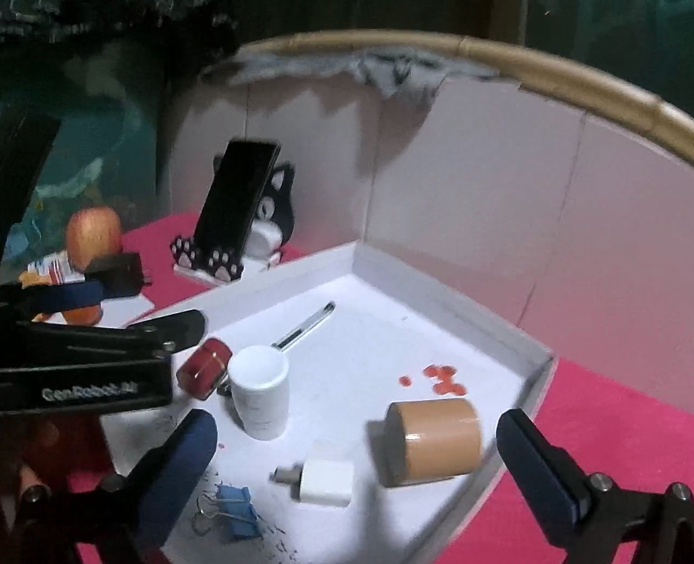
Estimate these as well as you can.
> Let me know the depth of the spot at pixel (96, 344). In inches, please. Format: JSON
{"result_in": 4.0}
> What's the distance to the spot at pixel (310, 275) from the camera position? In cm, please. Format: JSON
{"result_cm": 35.2}
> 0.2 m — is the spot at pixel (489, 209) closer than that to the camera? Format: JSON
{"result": false}
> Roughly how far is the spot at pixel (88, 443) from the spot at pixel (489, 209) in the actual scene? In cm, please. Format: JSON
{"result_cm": 39.8}
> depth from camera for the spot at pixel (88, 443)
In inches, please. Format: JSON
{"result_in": 6.5}
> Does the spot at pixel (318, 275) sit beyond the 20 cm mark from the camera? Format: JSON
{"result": true}
